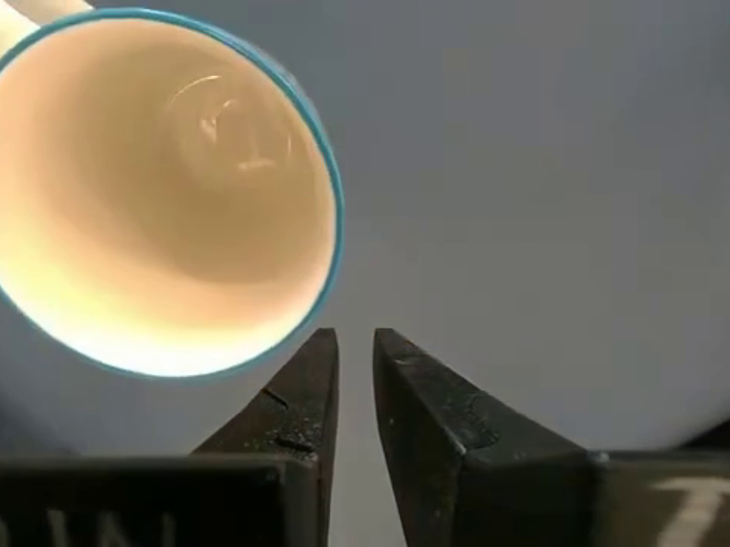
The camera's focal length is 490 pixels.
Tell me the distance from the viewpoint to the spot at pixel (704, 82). The camera is 8.6 in from the spot at pixel (704, 82).
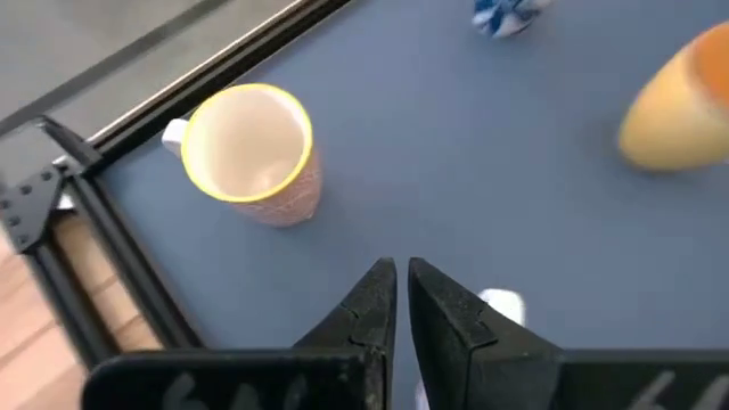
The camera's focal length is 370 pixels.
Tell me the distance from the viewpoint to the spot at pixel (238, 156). The camera is 11.3 in from the spot at pixel (238, 156).
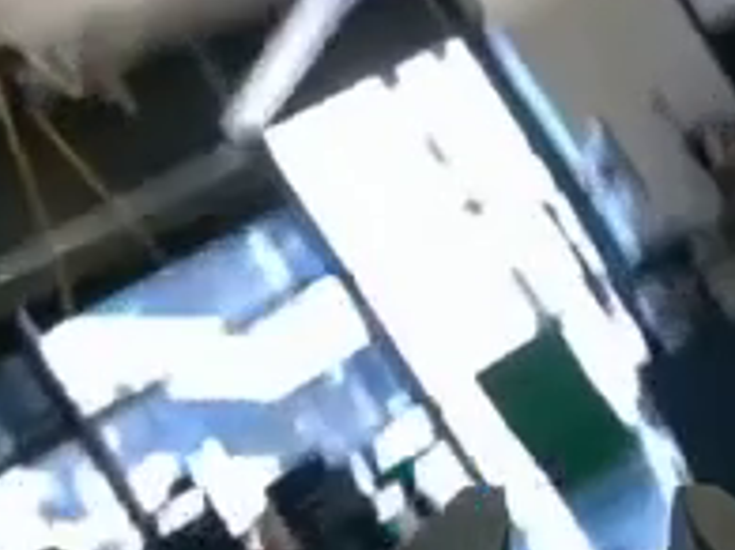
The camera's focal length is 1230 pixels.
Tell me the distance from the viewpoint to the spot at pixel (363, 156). The camera is 160.1 in from the spot at pixel (363, 156).
